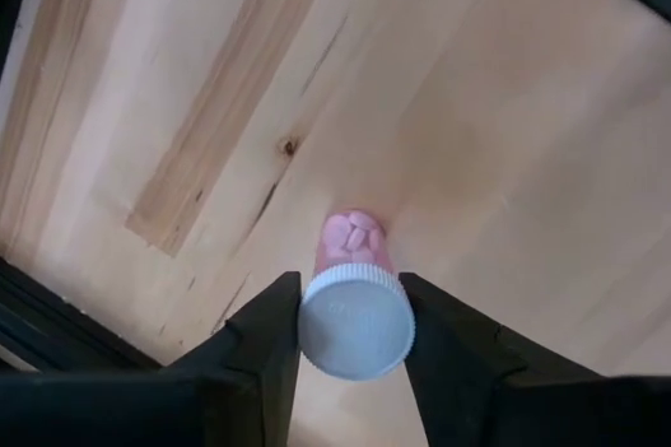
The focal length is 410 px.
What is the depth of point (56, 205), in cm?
17.1
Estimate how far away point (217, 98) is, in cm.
14.4
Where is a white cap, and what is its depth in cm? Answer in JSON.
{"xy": [357, 317], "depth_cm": 9.0}
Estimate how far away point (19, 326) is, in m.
0.170
